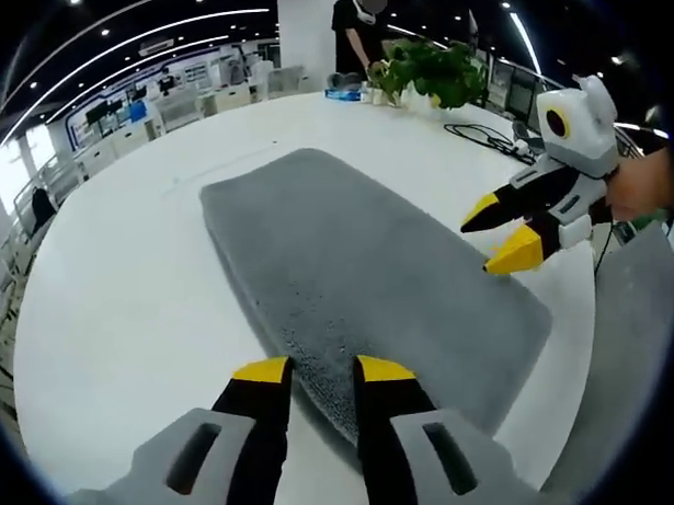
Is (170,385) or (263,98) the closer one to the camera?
(170,385)

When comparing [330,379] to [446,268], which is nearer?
[330,379]

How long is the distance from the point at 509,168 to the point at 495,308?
0.437 meters

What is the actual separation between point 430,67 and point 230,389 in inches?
30.42

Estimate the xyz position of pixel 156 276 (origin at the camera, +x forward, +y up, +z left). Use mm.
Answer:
(181, -24, 181)

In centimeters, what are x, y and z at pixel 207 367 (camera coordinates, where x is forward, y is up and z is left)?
(12.9, -8.0, 8.9)

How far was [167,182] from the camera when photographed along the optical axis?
32.1 centimetres

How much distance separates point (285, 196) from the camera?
0.223m

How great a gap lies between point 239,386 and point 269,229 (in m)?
0.135

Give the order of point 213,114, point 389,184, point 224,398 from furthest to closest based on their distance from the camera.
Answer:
point 213,114
point 389,184
point 224,398

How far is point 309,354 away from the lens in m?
0.121

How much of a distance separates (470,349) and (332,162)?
0.826 ft

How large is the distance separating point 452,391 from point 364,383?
2.56 inches

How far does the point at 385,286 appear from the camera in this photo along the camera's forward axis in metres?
0.152

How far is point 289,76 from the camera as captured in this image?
2.098 m

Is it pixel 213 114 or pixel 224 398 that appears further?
pixel 213 114

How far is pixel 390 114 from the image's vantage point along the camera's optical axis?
60.9 centimetres

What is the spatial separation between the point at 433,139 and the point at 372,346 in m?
0.499

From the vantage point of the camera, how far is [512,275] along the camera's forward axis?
188mm

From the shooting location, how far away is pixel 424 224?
199mm

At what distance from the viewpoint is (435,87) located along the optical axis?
0.493m

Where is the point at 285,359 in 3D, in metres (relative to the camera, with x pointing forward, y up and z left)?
(0.102, -0.052, 0.025)

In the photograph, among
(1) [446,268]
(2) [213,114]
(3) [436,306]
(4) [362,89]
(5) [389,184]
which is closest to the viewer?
(3) [436,306]
